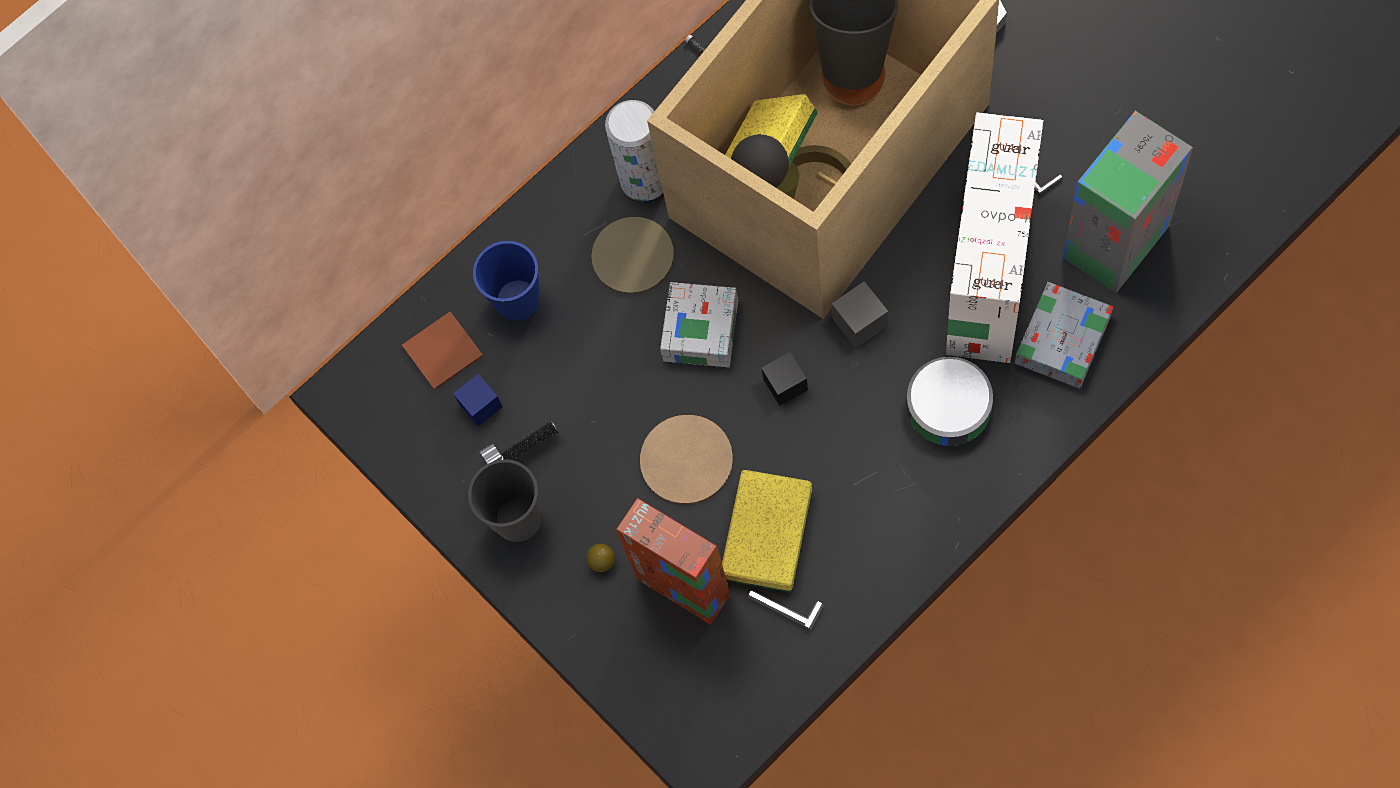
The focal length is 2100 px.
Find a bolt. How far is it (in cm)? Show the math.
Location: (520, 446)
Opposite edges: (484, 458), (556, 430)
Apparent span = sqrt((556 - 484)**2 + (458 - 430)**2) = 77 px
Real span ~ 7.8 cm
Distance from the camera = focal length * real span / apparent span = 2100 * 7.8 / 77 = 212.7 cm
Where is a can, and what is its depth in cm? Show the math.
Location: (949, 401)
Opposite edges: (950, 357), (950, 445)
Apparent span = 445 - 357 = 88 px
Real span ~ 9.0 cm
Distance from the camera = focal length * real span / apparent span = 2100 * 9.0 / 88 = 214.8 cm
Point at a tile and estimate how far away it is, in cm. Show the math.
Location: (442, 350)
Opposite edges: (418, 367), (466, 333)
Apparent span = sqrt((466 - 418)**2 + (367 - 333)**2) = 59 px
Real span ~ 6.1 cm
Distance from the camera = focal length * real span / apparent span = 2100 * 6.1 / 59 = 217.1 cm
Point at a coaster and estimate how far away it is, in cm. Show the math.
Location: (686, 459)
Opposite edges: (640, 459), (732, 459)
Apparent span = 732 - 640 = 92 px
Real span ~ 9.3 cm
Distance from the camera = focal length * real span / apparent span = 2100 * 9.3 / 92 = 212.3 cm
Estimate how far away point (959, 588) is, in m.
2.68
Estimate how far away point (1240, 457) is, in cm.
271.2
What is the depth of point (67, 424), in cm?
286.4
